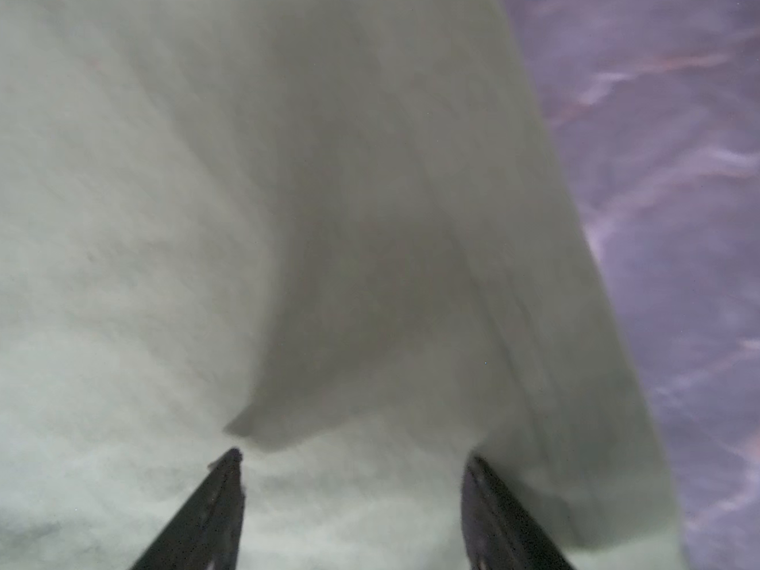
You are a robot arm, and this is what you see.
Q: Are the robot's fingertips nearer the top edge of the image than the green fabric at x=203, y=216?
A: no
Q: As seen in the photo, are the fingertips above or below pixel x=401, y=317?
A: below
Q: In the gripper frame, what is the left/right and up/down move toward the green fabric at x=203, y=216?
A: 0.032 metres left, then 0.056 metres up
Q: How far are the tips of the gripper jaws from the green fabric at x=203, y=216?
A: 0.067 metres
